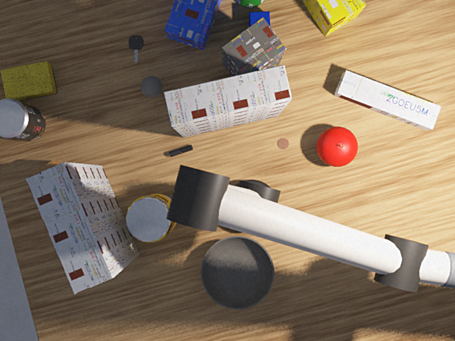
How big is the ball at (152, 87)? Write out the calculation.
Real span ≈ 3.8 cm
Endpoints: (143, 79), (159, 94)
Apparent span = √((159 − 143)² + (94 − 79)²) = 22 px
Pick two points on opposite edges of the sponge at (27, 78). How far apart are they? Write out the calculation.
Real span ≈ 6.0 cm
Endpoints: (25, 65), (32, 98)
Apparent span = √((32 − 25)² + (98 − 65)²) = 34 px
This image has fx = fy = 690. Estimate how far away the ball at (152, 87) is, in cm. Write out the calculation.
Distance from the camera = focal length × real span / apparent span = 690 × 3.8 / 22 = 119.2 cm
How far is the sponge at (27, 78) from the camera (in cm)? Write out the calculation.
Distance from the camera = focal length × real span / apparent span = 690 × 6.0 / 34 = 121.8 cm
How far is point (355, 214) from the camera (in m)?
1.271
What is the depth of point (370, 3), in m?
1.275
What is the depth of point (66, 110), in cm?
127.3
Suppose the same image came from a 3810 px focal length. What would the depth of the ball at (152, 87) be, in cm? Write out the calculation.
Distance from the camera = focal length × real span / apparent span = 3810 × 3.8 / 22 = 658.1 cm
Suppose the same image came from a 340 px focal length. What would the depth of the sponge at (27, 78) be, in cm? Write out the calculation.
Distance from the camera = focal length × real span / apparent span = 340 × 6.0 / 34 = 60.0 cm
